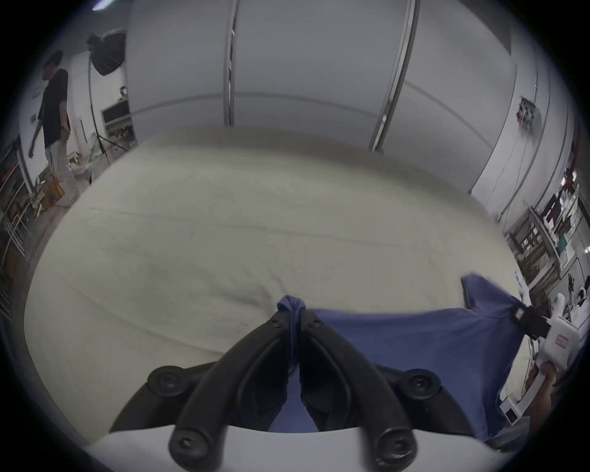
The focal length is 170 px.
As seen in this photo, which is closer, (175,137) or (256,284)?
(256,284)

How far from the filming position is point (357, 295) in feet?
0.808

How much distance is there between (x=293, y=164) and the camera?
476mm

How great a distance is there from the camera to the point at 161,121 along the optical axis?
2.917 ft

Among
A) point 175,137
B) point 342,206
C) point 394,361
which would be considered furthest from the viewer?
point 175,137

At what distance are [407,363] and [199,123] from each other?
1.502 metres

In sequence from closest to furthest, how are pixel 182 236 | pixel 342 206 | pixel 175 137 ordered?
pixel 182 236 → pixel 342 206 → pixel 175 137

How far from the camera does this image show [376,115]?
868mm

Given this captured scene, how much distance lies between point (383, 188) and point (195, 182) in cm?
52.4

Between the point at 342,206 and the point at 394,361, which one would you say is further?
the point at 342,206

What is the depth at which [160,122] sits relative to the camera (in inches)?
35.25

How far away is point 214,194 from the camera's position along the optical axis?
0.341 metres

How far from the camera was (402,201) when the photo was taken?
0.455 m

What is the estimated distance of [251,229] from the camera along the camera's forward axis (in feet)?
0.971

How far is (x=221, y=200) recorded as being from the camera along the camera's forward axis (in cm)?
33.1

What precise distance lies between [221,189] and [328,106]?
95.1 cm

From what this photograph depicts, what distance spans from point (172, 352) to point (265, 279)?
0.548ft

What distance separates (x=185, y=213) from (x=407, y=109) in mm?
1318

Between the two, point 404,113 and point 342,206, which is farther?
point 404,113

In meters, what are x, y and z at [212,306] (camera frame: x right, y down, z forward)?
(-0.109, 0.093, 0.203)

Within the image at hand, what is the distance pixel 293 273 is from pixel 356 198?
270mm

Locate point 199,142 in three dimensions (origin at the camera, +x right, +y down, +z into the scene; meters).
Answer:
(-0.356, -0.352, 0.529)

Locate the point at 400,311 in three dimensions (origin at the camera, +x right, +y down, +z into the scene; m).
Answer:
(0.173, 0.122, 0.235)
